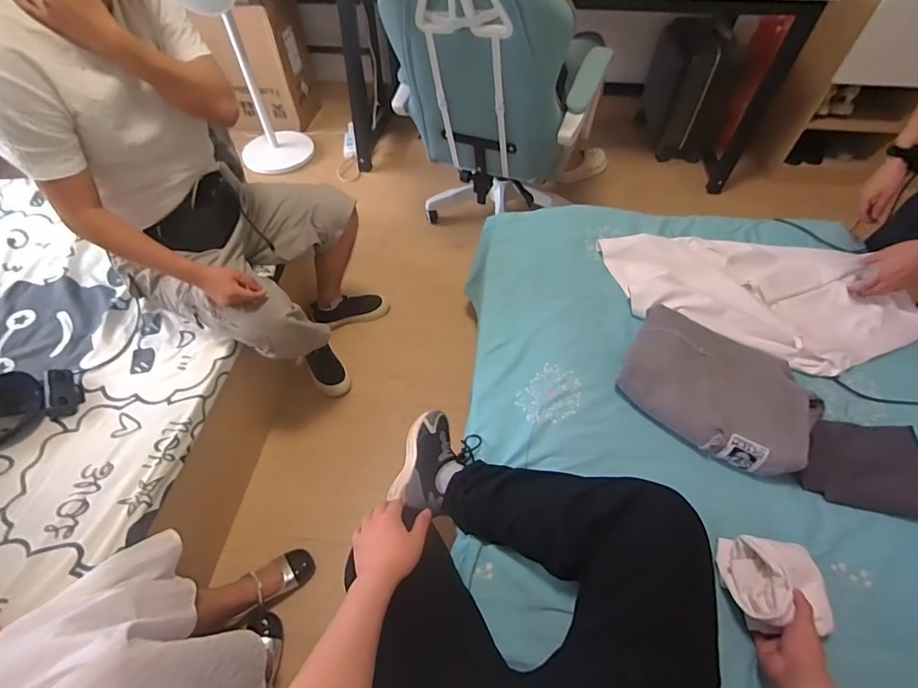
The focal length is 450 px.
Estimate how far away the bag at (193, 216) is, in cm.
105.4
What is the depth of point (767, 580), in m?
0.674
